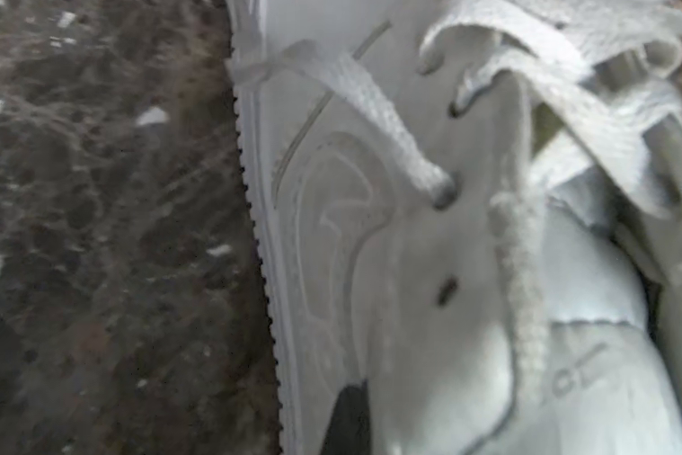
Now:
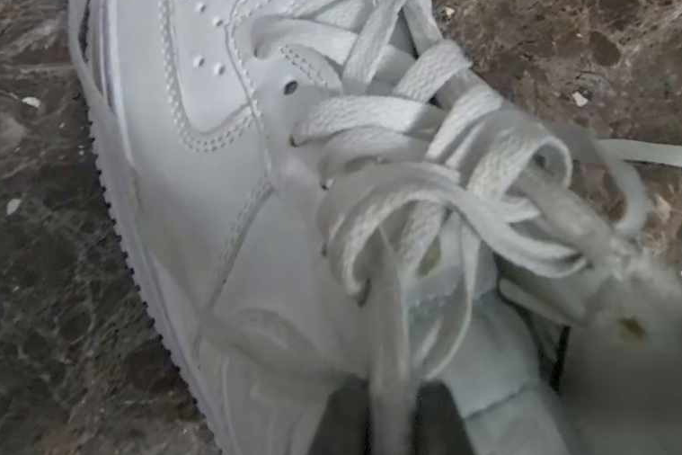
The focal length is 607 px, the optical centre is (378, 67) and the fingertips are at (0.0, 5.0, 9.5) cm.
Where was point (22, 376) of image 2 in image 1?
[36, 269]
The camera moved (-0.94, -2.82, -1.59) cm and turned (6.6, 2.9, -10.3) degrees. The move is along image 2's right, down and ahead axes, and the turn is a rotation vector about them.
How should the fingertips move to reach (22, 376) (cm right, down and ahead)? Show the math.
In image 1: (36, 269)
Lens distortion: small, but non-square pixels can throw off triangulation
Estimated depth ≈ 16.1 cm
Right of the camera ≈ -9.5 cm
Down from the camera ≈ 7.7 cm
From the fingertips = (right, down, depth) − fingertips = (-9.5, 7.7, 16.1) − (0.0, 5.0, 9.5) = (-9.5, 2.7, 6.6) cm
Is that point where the fingertips would close? no
